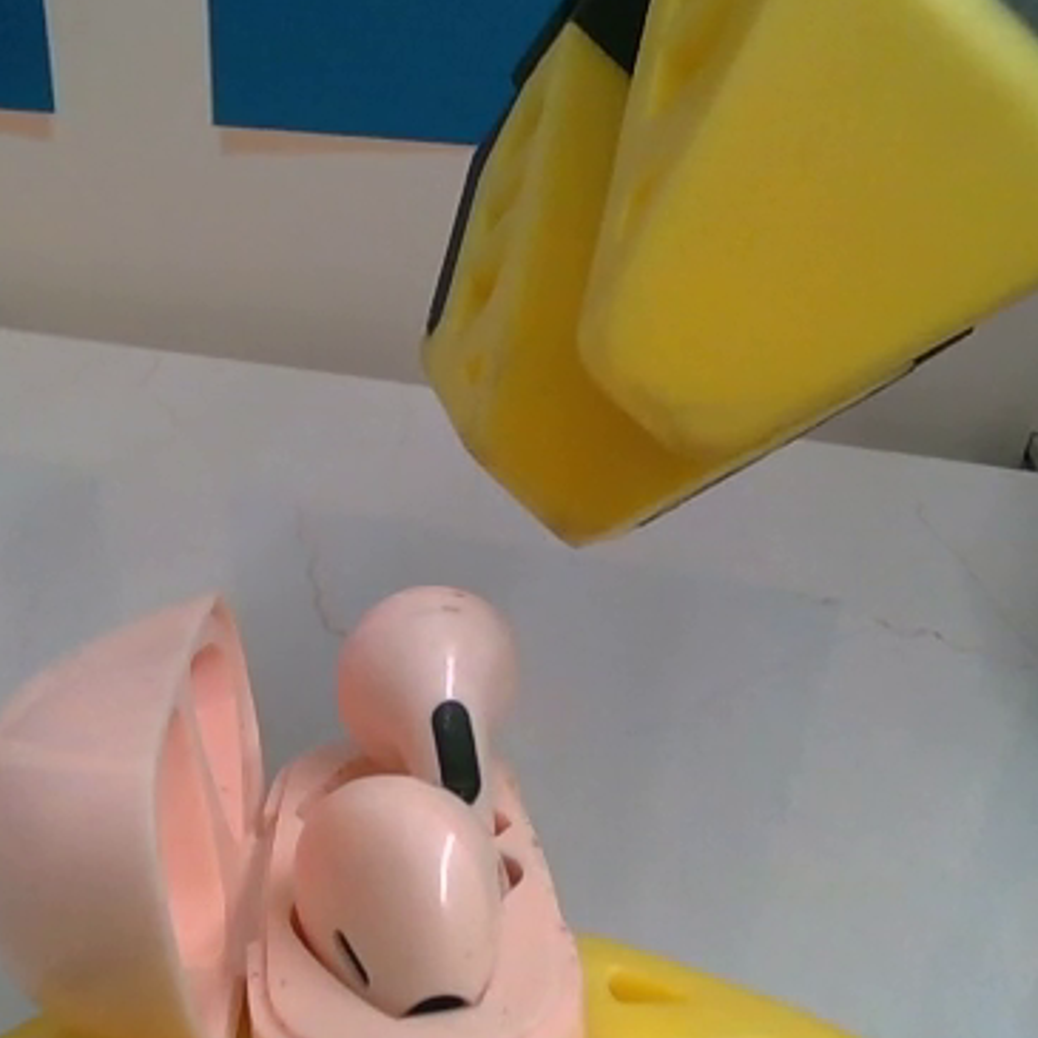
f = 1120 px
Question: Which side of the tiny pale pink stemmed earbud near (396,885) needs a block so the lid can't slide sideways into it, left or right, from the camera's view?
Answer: Left.

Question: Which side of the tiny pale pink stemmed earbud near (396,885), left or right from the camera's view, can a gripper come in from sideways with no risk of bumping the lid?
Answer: Right.

